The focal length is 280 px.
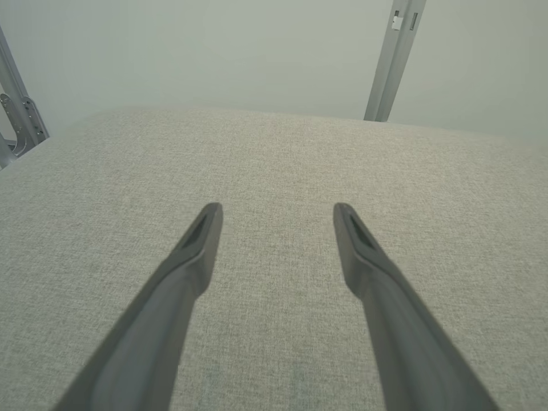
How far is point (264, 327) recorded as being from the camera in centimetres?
17.1

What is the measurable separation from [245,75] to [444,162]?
1.693 feet

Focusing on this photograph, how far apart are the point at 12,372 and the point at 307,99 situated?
0.717 metres

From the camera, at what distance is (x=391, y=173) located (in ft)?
0.971

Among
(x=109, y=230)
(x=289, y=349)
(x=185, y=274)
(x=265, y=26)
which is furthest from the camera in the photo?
(x=265, y=26)

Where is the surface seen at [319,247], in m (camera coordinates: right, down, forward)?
(0.035, 0.032, 0.215)

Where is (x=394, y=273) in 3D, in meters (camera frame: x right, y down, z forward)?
(0.033, 0.019, 0.079)

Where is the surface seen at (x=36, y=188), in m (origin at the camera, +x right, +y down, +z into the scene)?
(-0.219, -0.015, 0.249)

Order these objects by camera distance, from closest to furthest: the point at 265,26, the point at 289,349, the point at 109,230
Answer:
the point at 289,349, the point at 109,230, the point at 265,26

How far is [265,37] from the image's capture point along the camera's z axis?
615mm

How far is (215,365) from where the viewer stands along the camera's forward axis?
0.156 meters

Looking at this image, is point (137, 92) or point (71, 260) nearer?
point (71, 260)

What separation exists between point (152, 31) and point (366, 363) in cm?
72.6

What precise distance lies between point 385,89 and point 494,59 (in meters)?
0.231

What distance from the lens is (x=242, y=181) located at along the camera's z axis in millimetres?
269

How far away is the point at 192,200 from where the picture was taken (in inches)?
9.65

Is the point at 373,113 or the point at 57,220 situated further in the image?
the point at 373,113

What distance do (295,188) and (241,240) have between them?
80mm

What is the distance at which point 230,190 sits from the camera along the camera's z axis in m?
0.257

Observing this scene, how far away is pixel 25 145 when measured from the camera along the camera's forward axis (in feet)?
2.476

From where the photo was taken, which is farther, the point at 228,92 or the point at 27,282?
the point at 228,92

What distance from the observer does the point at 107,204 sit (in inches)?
9.31

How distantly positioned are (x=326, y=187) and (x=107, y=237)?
190mm
